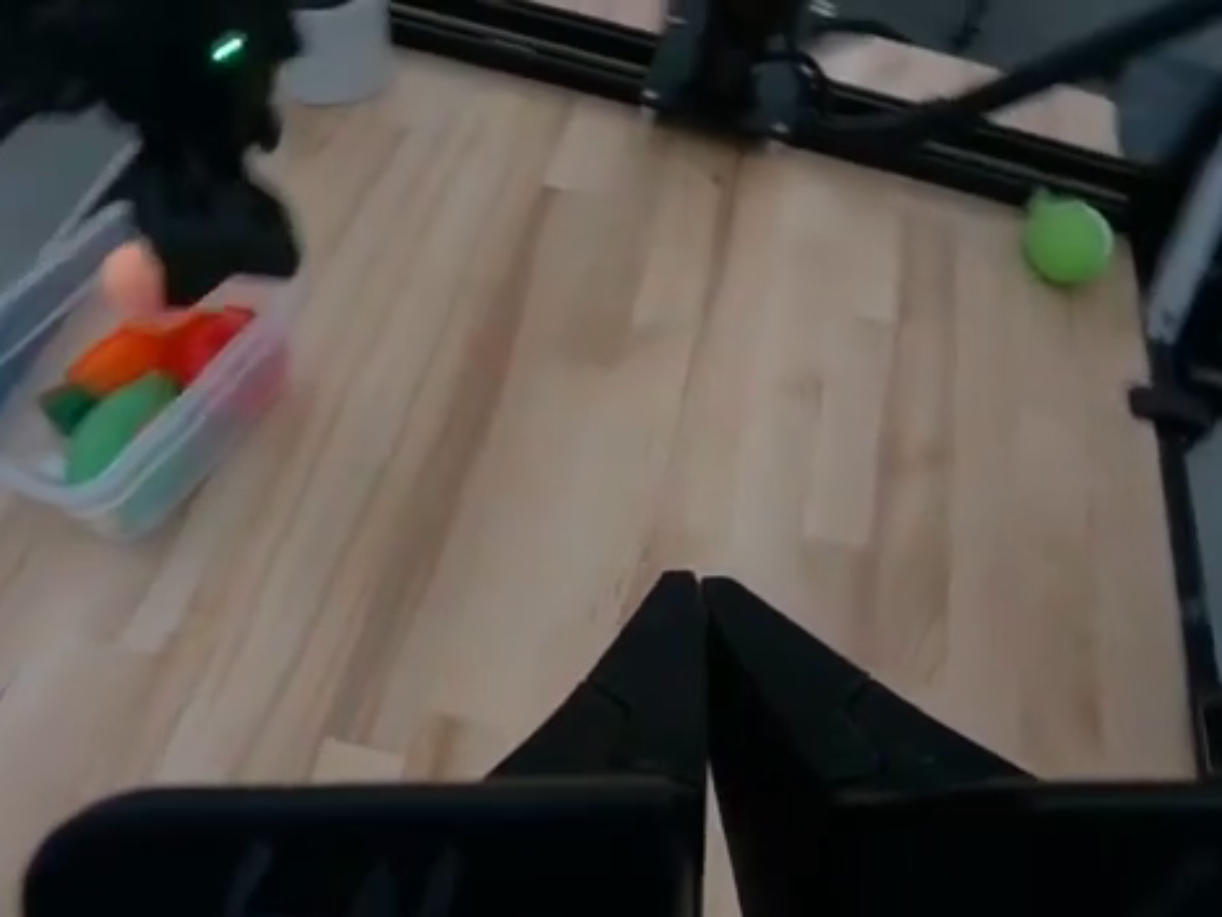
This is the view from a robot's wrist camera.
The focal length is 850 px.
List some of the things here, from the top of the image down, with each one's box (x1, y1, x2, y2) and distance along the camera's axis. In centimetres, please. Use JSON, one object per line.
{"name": "green ball", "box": [1021, 193, 1115, 287], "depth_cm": 64.1}
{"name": "orange toy carrot", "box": [68, 326, 169, 399], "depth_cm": 47.0}
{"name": "green toy vegetable", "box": [65, 373, 180, 485], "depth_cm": 44.9}

